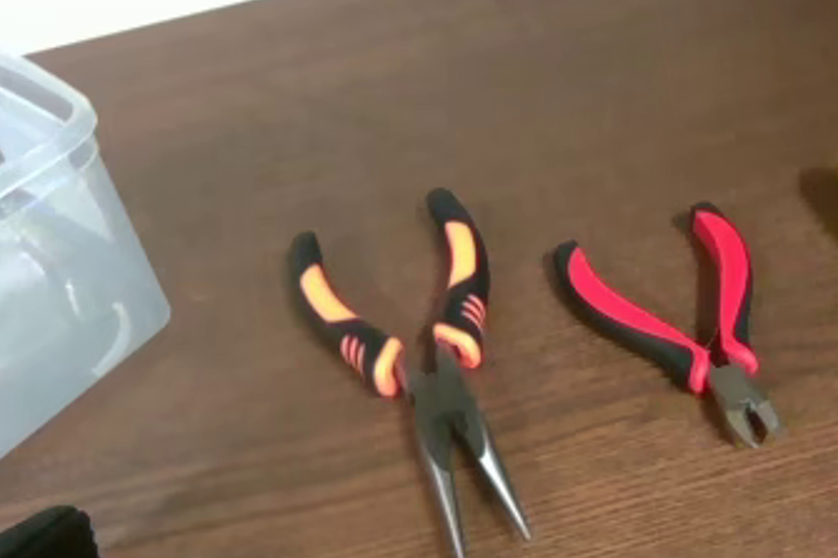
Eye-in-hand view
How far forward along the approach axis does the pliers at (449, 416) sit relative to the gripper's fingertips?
about 5.8 inches
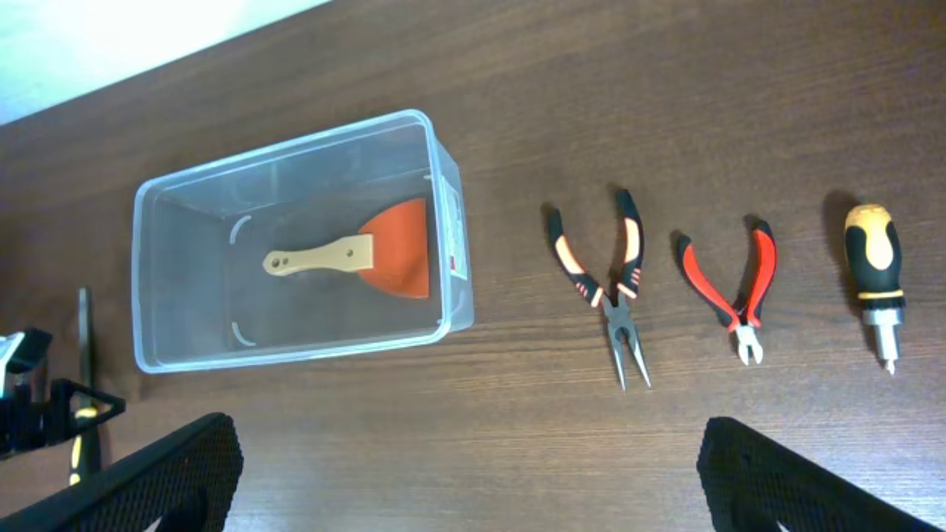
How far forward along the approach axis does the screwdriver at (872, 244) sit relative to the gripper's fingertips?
about 9.4 inches
